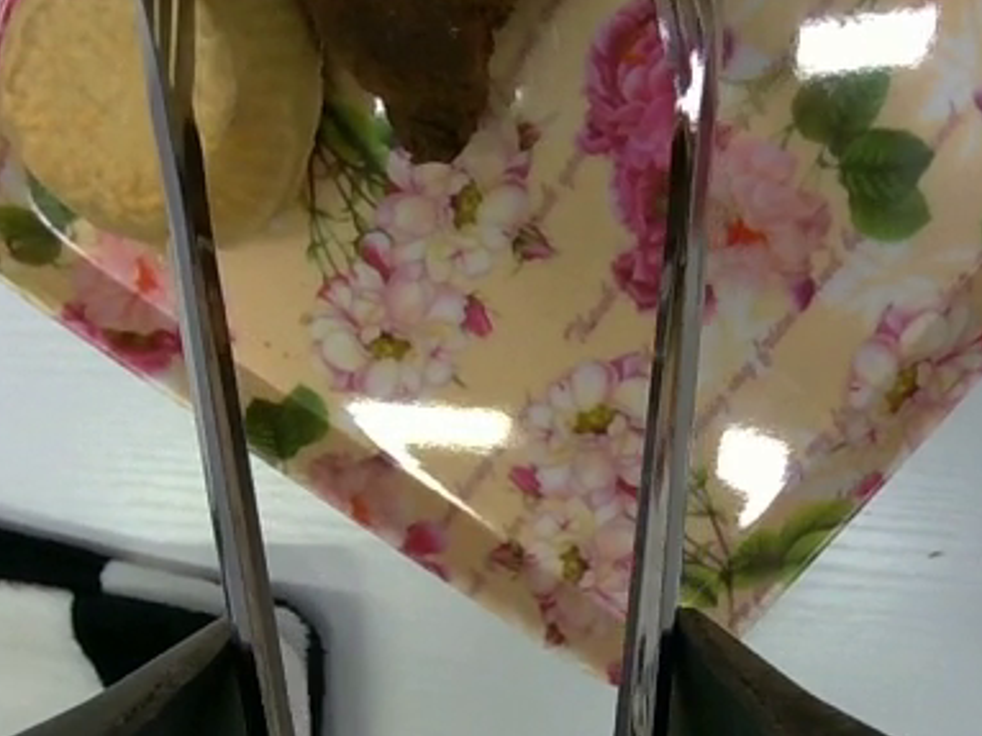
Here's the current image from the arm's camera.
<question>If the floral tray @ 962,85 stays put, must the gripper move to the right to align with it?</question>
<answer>Yes.</answer>
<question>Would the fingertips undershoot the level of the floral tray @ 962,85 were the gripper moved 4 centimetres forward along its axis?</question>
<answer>Yes.</answer>
